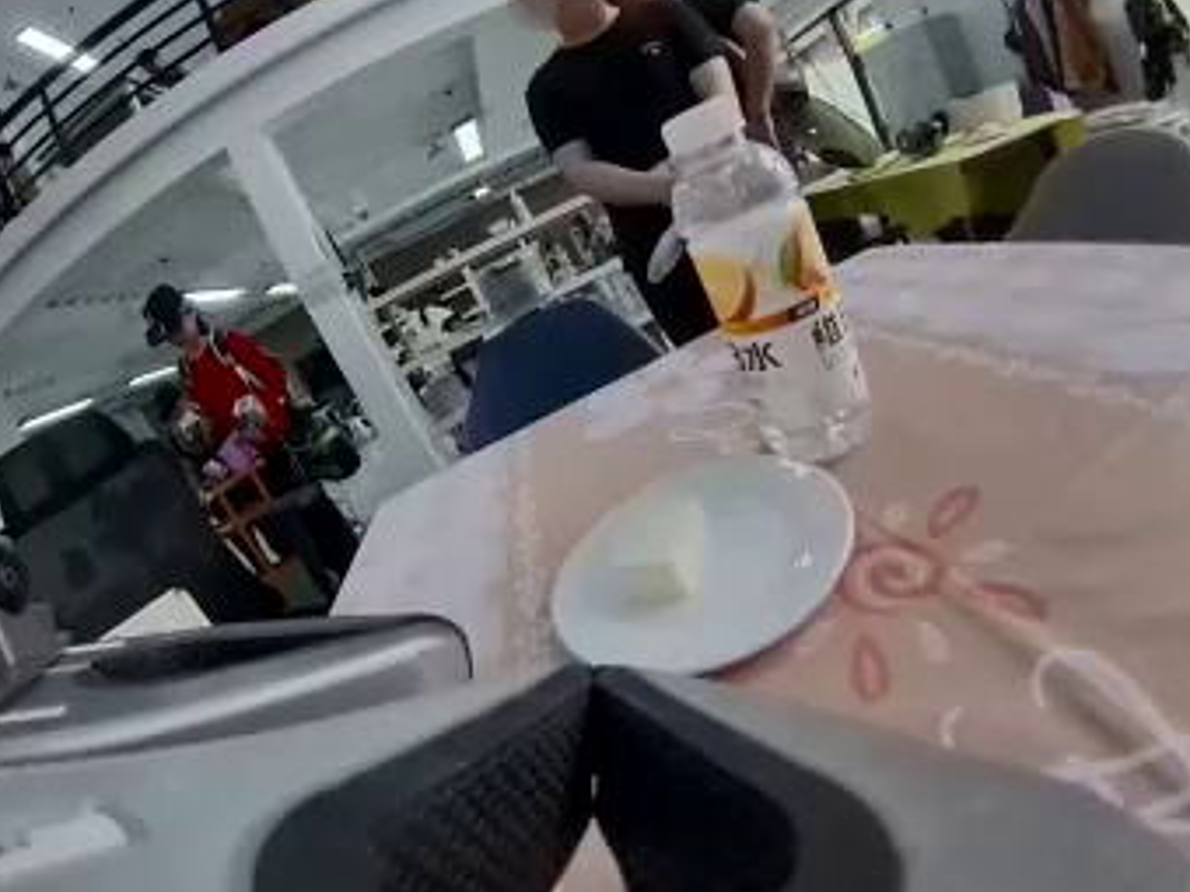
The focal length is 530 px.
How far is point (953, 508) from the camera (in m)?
0.19
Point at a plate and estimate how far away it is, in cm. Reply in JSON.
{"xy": [768, 536], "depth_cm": 23.7}
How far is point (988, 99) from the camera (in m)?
1.30
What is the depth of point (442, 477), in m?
0.55
